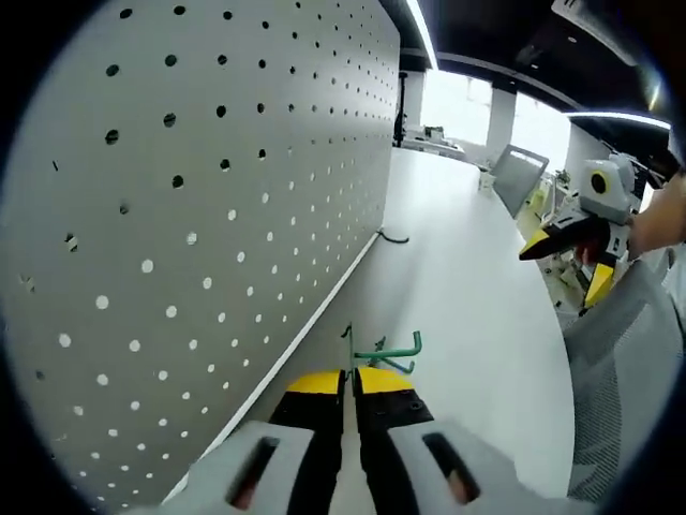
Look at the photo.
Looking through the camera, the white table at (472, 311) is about 10.4 inches away.
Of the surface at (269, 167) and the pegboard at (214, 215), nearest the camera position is the pegboard at (214, 215).
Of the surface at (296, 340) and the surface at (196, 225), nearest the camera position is the surface at (196, 225).
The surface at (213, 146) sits 3.1 inches from the camera.
